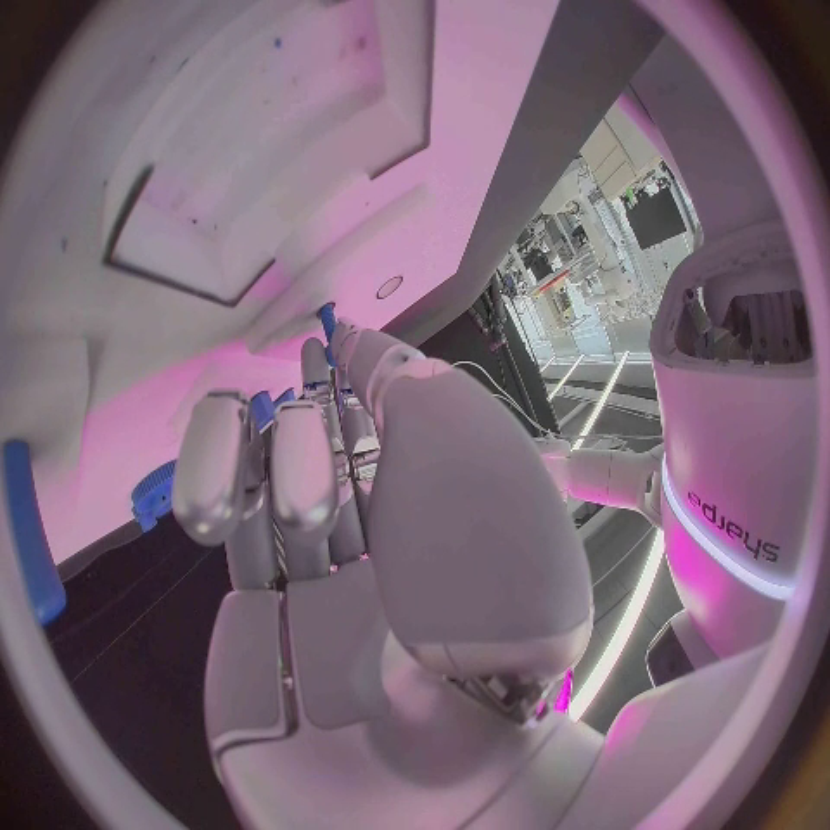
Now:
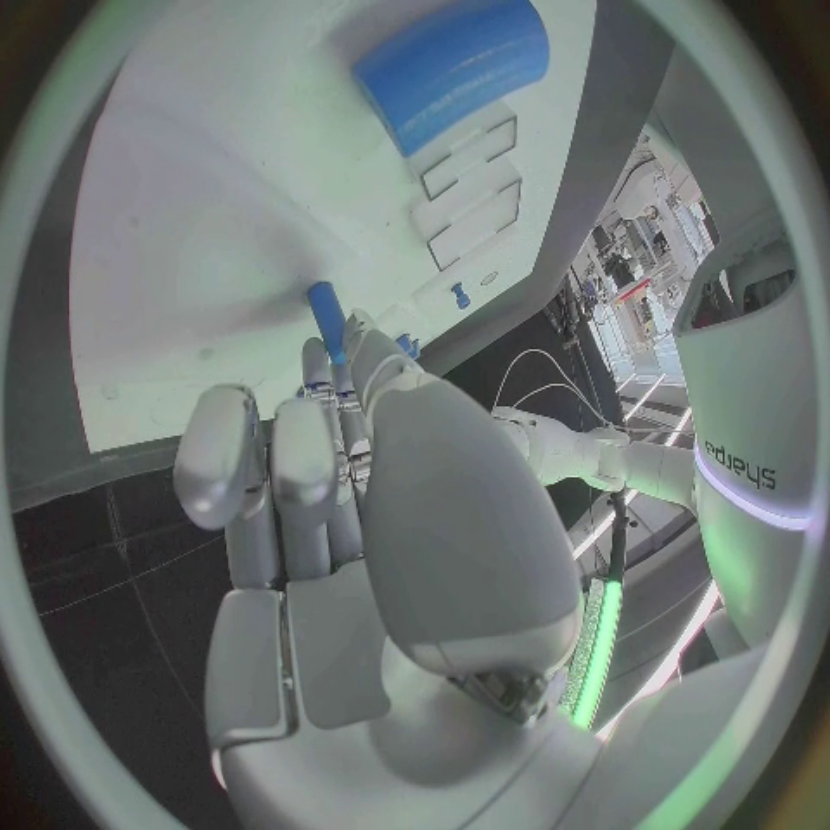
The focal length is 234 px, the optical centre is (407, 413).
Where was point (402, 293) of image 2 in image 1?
[211, 348]
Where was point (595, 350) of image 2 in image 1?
[520, 343]
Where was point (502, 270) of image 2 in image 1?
[412, 272]
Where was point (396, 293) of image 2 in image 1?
[199, 351]
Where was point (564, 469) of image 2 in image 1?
hidden
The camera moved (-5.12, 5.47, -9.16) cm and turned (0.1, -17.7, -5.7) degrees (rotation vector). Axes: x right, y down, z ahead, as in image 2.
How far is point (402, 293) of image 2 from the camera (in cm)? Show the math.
Match in image 1: (211, 348)
Lens distortion: too large to triangulate
Depth ≈ 19.5 cm
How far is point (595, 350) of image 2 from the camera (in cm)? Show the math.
Match in image 1: (520, 343)
Lens distortion: too large to triangulate
Depth ≈ 111.3 cm
